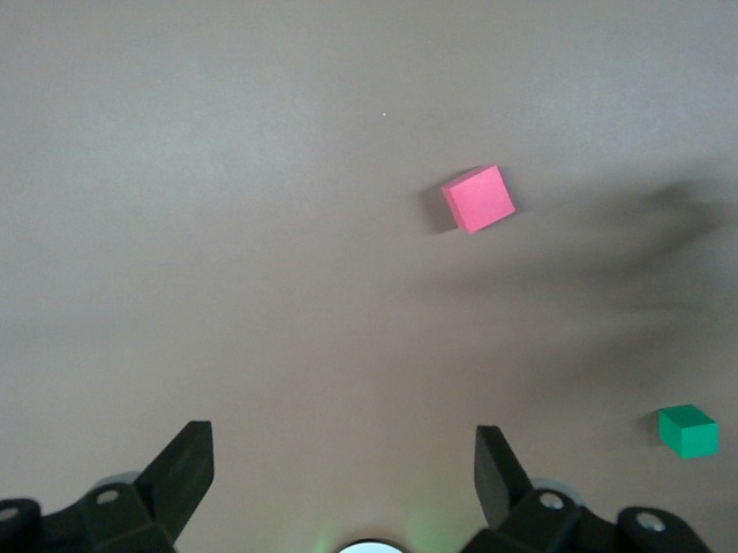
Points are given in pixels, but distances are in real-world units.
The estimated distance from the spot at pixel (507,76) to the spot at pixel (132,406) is 67.5 cm.
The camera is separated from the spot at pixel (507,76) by 53.8 cm.
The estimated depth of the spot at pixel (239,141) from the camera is 55.2 cm.
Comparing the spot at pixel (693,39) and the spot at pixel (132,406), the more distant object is the spot at pixel (132,406).
